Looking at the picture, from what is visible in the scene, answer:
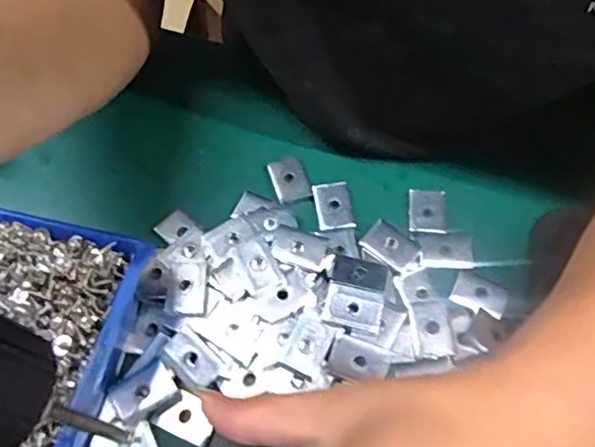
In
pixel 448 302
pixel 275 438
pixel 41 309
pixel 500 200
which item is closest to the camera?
pixel 275 438

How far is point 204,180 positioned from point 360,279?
0.112m

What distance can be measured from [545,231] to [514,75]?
3.73 inches

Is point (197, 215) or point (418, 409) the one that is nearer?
point (418, 409)

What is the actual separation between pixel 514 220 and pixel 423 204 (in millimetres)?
50

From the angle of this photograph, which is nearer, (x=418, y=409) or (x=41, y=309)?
(x=418, y=409)

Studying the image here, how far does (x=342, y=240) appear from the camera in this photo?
0.308 m

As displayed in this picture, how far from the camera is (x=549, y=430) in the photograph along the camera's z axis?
18.3 centimetres

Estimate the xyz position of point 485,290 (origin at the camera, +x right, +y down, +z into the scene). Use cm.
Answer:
(9.7, 3.4, 29.4)

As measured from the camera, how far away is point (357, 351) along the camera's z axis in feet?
0.888

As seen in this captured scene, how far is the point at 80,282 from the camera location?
0.257 m

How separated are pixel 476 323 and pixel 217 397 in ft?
0.453

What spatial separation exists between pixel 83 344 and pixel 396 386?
0.134 m

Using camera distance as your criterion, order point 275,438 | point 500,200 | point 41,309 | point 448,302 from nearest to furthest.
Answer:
point 275,438
point 41,309
point 448,302
point 500,200

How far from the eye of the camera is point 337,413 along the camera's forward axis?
0.196m

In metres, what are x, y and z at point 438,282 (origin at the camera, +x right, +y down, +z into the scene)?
(0.073, 0.031, 0.295)

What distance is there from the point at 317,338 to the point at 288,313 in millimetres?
19

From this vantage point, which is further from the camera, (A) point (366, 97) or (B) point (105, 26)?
(A) point (366, 97)

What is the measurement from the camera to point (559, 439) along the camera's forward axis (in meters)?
0.183

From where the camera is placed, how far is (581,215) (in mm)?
314

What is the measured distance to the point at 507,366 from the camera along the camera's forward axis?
7.59 inches

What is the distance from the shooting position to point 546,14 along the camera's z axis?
0.216 m

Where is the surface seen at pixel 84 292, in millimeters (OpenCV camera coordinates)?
(-94, 30, 253)
